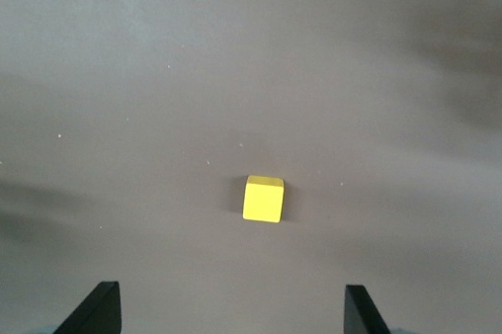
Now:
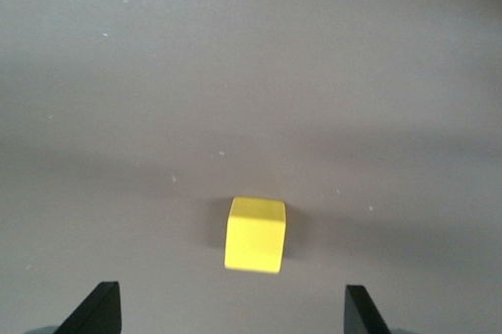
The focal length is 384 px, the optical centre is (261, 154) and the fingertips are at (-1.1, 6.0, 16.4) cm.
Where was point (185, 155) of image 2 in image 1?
[216, 146]
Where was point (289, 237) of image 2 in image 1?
[285, 204]
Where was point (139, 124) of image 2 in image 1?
[186, 124]
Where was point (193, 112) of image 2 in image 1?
[223, 117]
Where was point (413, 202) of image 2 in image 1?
[372, 179]
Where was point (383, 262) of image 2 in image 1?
[354, 223]
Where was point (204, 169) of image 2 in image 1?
[228, 156]
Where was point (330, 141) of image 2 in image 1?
[314, 138]
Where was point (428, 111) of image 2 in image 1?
[378, 118]
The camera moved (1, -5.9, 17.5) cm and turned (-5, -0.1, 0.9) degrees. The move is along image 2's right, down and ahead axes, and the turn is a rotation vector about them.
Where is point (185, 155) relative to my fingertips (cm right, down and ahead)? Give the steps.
Same point in image 1: (216, 146)
Lens distortion: small
Corrected for the turn = (216, 146) rotated by (5, 0.1, -0.9) degrees = (216, 113)
Parallax in y = 113 - 155 = -42 px
Pixels from centre = 113 - 154 = -41 px
Depth = (focal length * move down - pixels from centre * move ahead) / parallax = (384 * (-5.9) - (-41) * 17.5) / (-42) = (-2265.6 - (-717.5)) / (-42) = -1548.1 / (-42) = 36.9 cm
Right of the camera = (x - centre x) * depth / focal length = (185 - 261) * 36.9 / 384 = -7.3 cm
Down from the camera = (y - centre y) * depth / focal length = (155 - 154) * 36.9 / 384 = 0.1 cm
Offset = (right, down, depth) - fingertips = (-7.3, 0.1, 36.9) - (-1.1, 6.0, 16.4) = (-6.2, -5.9, 20.5) cm
If I closed now, would that point be between the fingertips? no
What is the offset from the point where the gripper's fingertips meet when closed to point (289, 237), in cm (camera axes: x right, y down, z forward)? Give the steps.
Same point in image 1: (285, 204)
Lens distortion: small
Corrected for the turn = (285, 204) rotated by (5, 0.1, -0.9) degrees = (286, 170)
Parallax in y = 170 - 237 = -67 px
Pixels from centre = 170 - 154 = 16 px
Depth = (focal length * move down - pixels from centre * move ahead) / parallax = (384 * (-5.9) - 16 * 17.5) / (-67) = (-2265.6 - 280) / (-67) = -2545.6 / (-67) = 38.0 cm
Right of the camera = (x - centre x) * depth / focal length = (289 - 261) * 38.0 / 384 = 2.8 cm
Down from the camera = (y - centre y) * depth / focal length = (237 - 154) * 38.0 / 384 = 8.2 cm
Offset = (right, down, depth) - fingertips = (2.8, 8.2, 38.0) - (-1.1, 6.0, 16.4) = (3.9, 2.2, 21.6) cm
If I closed now, would that point be between the fingertips? no
